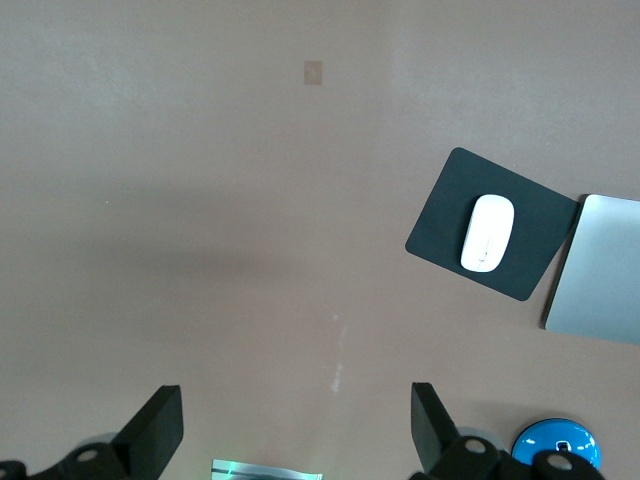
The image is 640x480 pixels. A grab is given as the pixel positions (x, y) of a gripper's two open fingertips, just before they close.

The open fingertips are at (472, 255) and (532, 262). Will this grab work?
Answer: No

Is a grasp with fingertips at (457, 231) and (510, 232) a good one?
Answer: Yes

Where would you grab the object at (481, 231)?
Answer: [[451, 237], [512, 244]]

